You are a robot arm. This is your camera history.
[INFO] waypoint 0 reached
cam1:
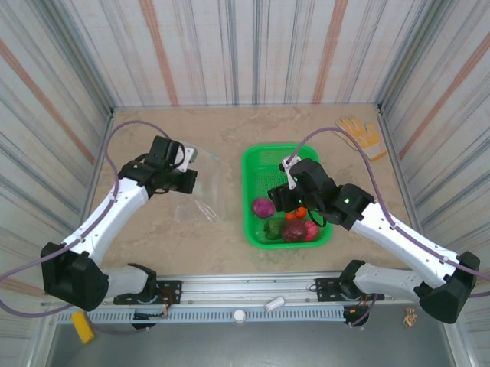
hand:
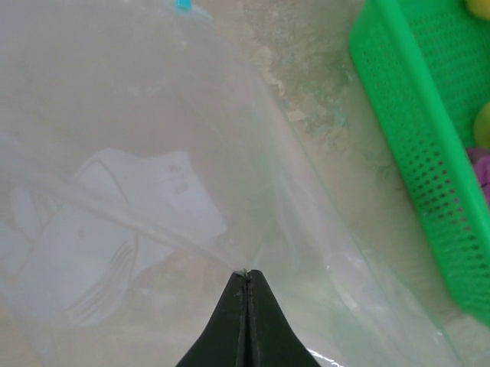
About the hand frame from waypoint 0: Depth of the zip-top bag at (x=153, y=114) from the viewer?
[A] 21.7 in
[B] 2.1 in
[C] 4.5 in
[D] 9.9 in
[D] 9.9 in
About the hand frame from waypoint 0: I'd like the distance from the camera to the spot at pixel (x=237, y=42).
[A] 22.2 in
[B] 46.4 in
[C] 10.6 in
[C] 10.6 in
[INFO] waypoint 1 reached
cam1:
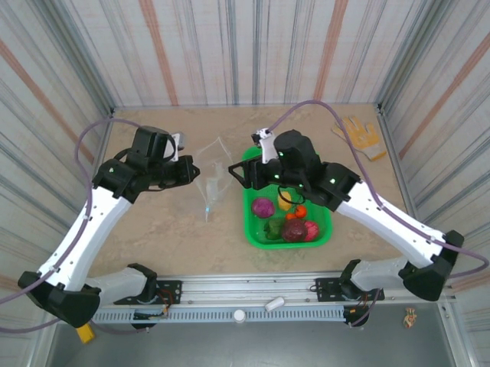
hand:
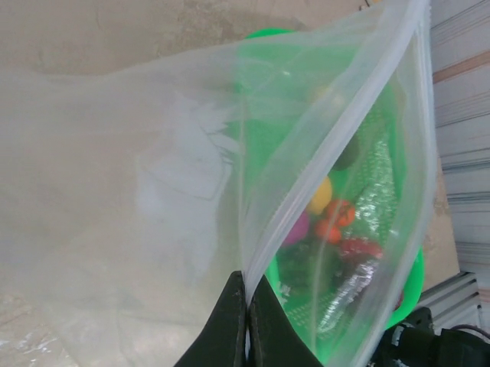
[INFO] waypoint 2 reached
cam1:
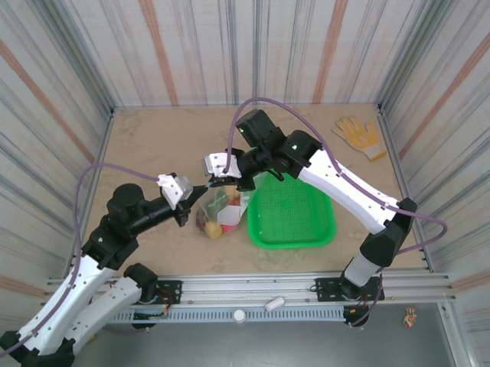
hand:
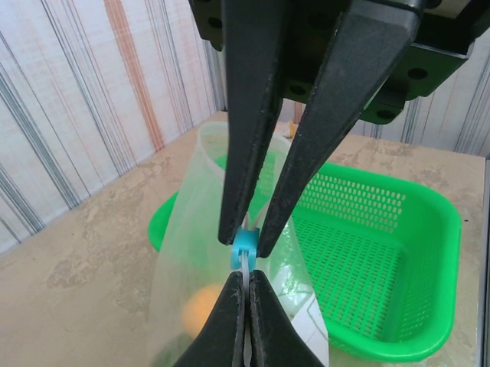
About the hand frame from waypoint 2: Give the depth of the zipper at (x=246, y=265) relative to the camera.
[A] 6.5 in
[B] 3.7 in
[B] 3.7 in
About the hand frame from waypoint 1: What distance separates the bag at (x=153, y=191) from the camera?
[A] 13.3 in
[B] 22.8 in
[A] 13.3 in
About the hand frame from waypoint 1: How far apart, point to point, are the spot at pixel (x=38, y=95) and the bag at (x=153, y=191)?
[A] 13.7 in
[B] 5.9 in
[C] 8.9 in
[B] 5.9 in
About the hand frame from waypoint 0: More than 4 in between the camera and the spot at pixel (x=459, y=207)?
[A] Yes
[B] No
[A] Yes
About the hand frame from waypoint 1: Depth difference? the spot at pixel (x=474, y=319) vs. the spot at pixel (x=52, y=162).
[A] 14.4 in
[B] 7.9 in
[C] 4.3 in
[A] 14.4 in
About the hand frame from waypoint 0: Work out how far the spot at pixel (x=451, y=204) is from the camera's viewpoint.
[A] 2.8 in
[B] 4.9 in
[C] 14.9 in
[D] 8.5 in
[D] 8.5 in
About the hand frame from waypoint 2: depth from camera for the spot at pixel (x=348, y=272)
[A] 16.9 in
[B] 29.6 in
[A] 16.9 in
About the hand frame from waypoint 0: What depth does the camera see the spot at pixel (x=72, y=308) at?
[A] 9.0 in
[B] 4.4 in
[A] 9.0 in
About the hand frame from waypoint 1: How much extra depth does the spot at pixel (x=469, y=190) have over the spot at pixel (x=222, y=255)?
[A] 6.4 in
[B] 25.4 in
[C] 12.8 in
[C] 12.8 in
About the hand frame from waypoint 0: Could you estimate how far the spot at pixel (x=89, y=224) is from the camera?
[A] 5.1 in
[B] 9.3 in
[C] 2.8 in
[B] 9.3 in
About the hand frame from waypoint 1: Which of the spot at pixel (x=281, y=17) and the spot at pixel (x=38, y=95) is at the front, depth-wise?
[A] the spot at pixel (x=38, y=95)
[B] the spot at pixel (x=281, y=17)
[A] the spot at pixel (x=38, y=95)
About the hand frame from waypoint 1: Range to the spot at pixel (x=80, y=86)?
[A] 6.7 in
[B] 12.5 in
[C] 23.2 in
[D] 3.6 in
[B] 12.5 in
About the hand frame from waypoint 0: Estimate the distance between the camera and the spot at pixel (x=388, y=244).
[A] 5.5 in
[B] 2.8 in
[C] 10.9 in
[C] 10.9 in
